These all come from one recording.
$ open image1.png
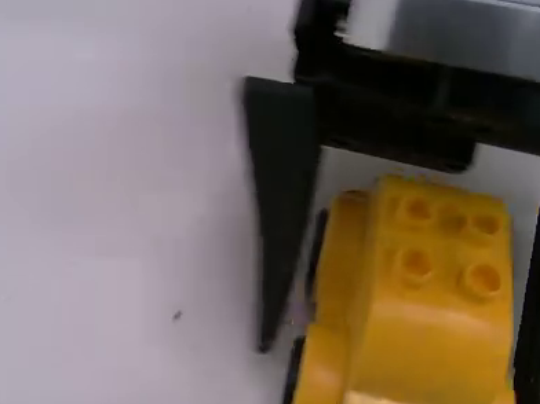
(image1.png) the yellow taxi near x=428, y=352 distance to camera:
11.8cm.
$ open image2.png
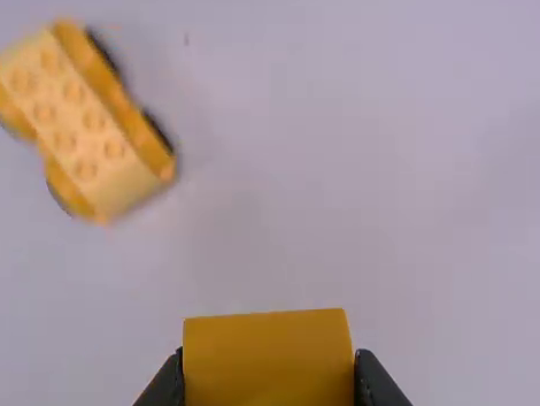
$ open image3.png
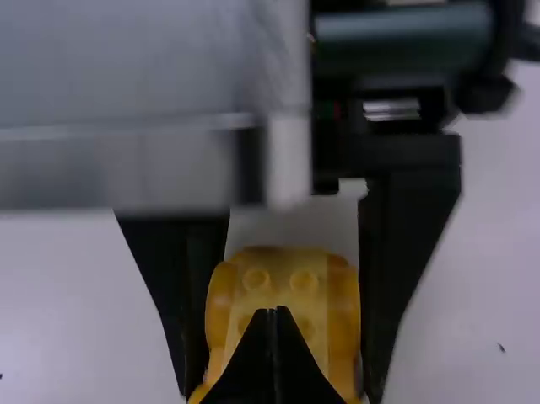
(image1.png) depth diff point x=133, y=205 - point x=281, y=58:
-5.8cm.
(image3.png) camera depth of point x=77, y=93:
3.2cm.
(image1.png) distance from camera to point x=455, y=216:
13.2cm.
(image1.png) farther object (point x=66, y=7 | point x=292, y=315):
Point x=66, y=7.
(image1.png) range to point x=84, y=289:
18.0cm.
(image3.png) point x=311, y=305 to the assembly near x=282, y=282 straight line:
1.3cm.
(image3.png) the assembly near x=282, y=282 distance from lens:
11.1cm.
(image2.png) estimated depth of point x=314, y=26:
25.1cm.
